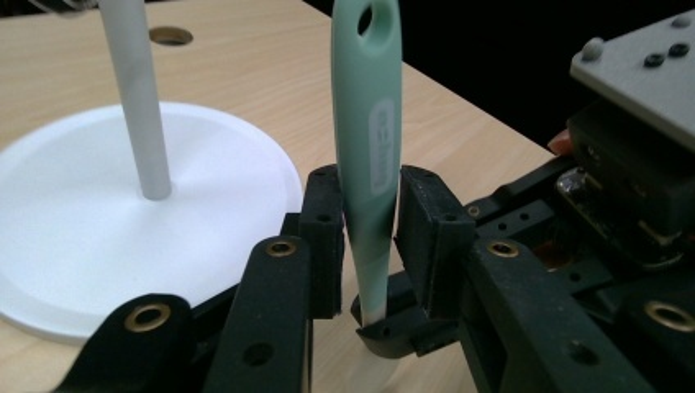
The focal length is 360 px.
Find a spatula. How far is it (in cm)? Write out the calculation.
Location: (367, 154)
Edge pixels: (338, 162), (399, 162)
Size in pixels = 399 - 338 = 61 px
Real size ≈ 1.6 cm
Depth = focal length × real size / size in pixels = 360 × 1.6 / 61 = 9.4 cm
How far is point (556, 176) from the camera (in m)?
0.15
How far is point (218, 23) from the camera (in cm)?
46.2
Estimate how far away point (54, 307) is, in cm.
18.7
